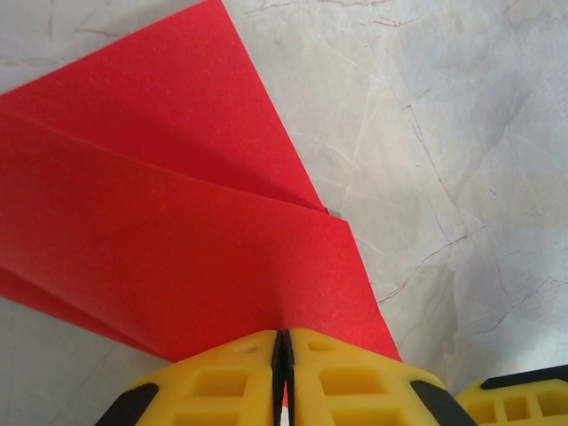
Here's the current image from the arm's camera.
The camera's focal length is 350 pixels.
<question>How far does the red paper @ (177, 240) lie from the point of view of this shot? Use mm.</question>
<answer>I'd estimate 76 millimetres.</answer>
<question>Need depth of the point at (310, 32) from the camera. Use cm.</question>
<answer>It's roughly 8.7 centimetres from the lens.</answer>
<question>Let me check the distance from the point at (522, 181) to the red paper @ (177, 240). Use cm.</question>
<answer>That's roughly 14.9 centimetres.</answer>
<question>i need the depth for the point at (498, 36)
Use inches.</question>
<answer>5.0 inches.</answer>
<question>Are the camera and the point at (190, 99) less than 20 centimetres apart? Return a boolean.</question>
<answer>True</answer>
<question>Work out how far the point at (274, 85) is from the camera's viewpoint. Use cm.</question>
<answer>Roughly 8.4 centimetres.</answer>
